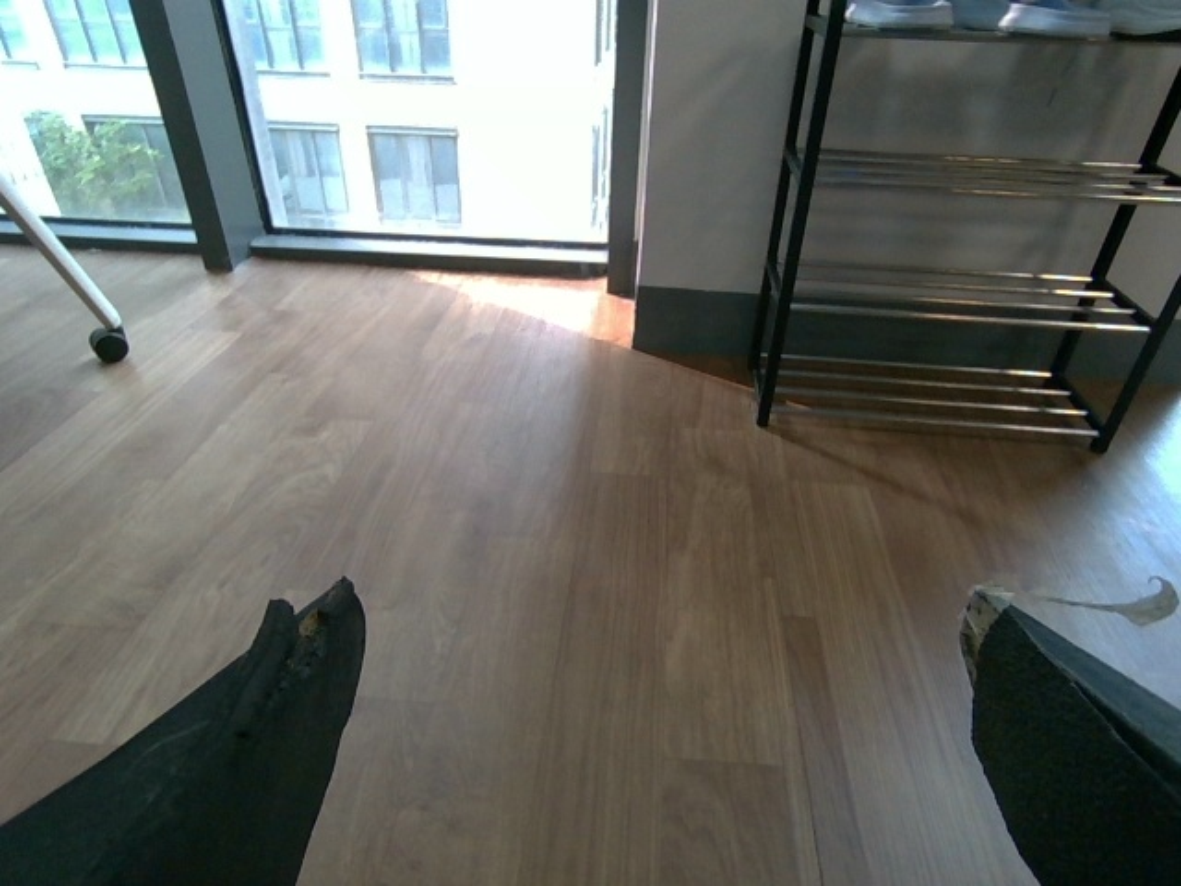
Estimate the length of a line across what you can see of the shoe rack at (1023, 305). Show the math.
Actual size ≈ 51.6 cm
Edges: (775, 208), (1112, 264)
Apparent size = √((1112 − 775)² + (264 − 208)²) = 342 px
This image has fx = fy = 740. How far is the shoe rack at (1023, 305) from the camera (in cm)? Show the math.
Distance = focal length × actual size ÷ apparent size = 740 × 51.6 ÷ 342 = 111.6 cm
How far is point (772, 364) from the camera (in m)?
1.065
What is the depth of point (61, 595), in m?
0.783
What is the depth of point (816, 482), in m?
0.968
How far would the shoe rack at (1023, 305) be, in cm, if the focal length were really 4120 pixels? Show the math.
Distance = focal length × actual size ÷ apparent size = 4120 × 51.6 ÷ 342 = 621.6 cm
